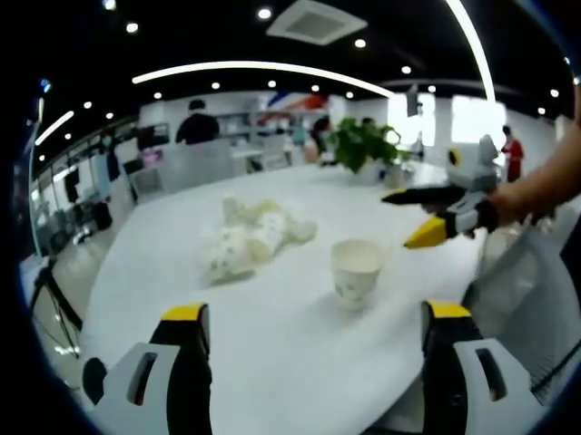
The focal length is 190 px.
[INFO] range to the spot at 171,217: 57.8 cm
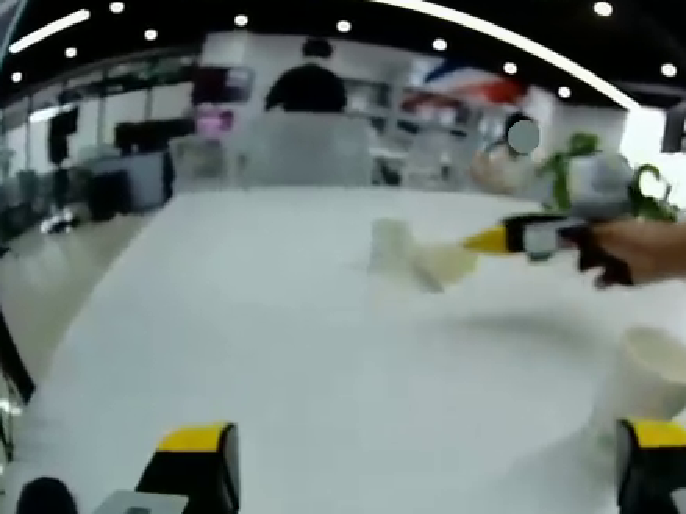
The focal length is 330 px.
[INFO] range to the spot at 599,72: 364.0 cm
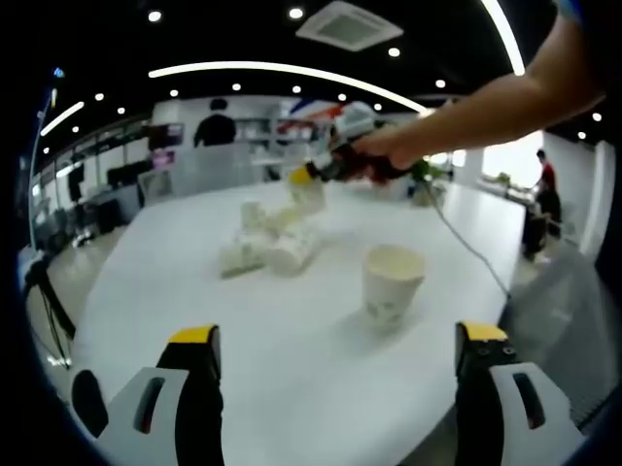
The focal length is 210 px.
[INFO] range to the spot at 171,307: 23.4 cm
